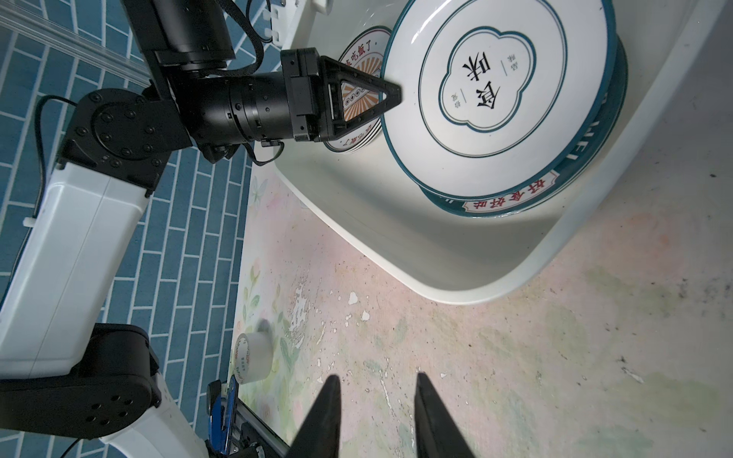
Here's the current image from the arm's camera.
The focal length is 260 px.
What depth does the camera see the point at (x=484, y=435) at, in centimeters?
24.0cm

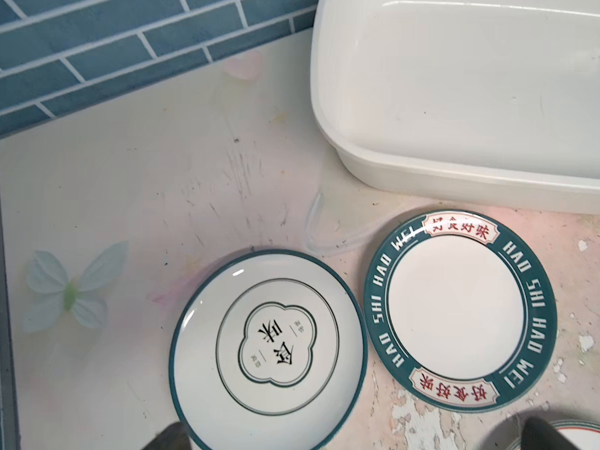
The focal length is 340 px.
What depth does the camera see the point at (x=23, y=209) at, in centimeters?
43.9cm

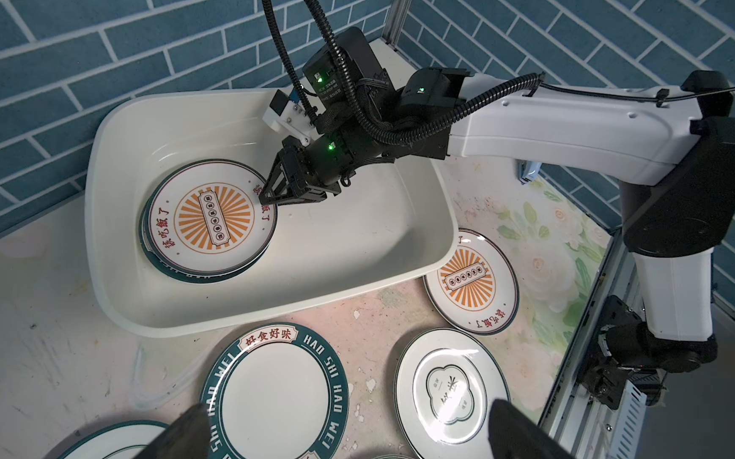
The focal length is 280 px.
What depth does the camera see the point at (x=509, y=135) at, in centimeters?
26.6cm

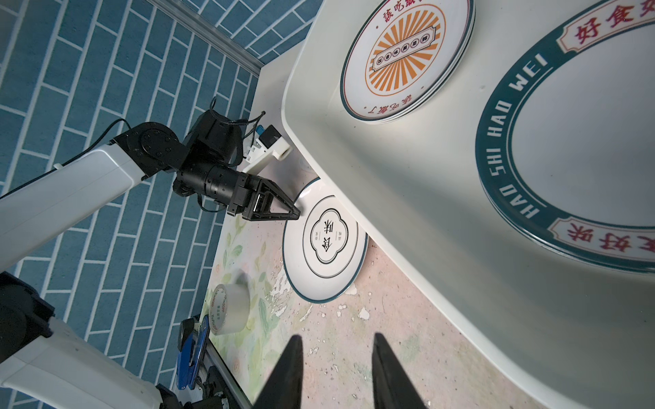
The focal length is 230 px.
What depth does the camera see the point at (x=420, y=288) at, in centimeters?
16.0cm

